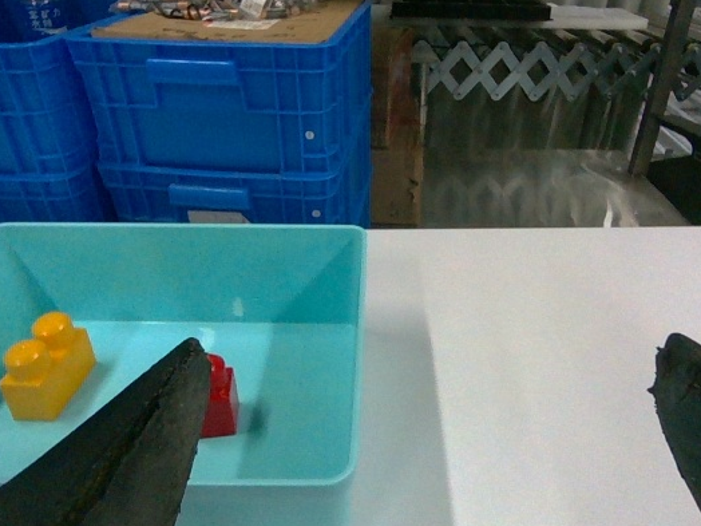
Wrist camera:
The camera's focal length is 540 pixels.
- Farther one, the red block or the crate located at [270, 297]?
- Of the red block and the crate located at [270, 297], the one with the larger depth is the crate.
- How wide does the yellow brick measure?
- To fit around the yellow brick, the fingers should spread 5.8 cm.
- what is distance of the blue box located at [15, 103] to the camera
- From the lens, the blue box located at [15, 103] is about 60.5 cm away.
